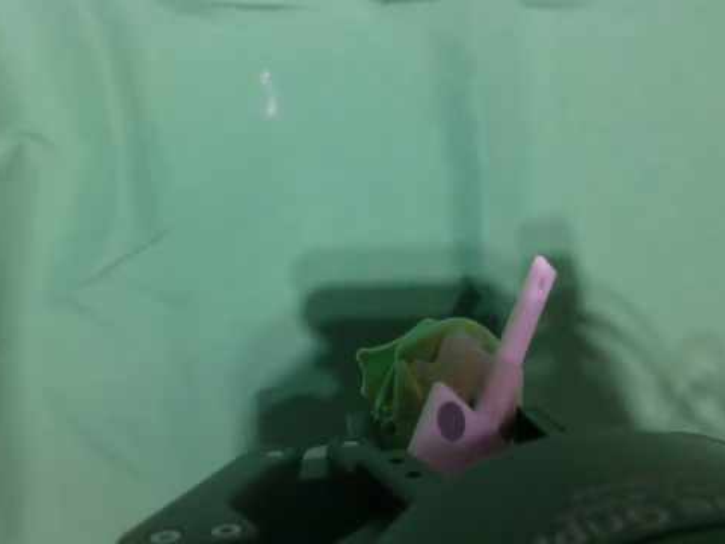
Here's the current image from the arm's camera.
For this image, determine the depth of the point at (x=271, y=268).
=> The camera is 34.7 cm from the point at (x=271, y=268).
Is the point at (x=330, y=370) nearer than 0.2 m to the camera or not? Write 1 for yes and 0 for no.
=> 0
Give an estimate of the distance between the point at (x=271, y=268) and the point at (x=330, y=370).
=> roughly 6.3 cm
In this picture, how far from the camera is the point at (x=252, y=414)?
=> Maybe 35.7 cm.
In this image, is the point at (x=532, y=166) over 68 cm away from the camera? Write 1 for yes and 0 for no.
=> 0
